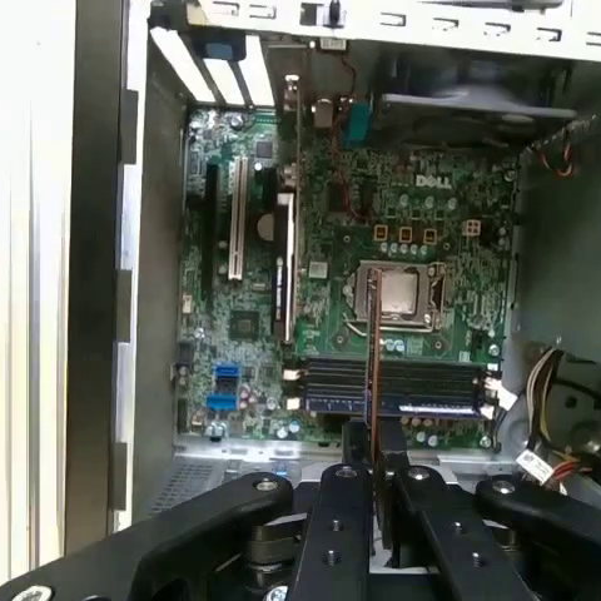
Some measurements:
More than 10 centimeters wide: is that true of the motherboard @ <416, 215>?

yes

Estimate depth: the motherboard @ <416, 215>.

36.9 centimeters

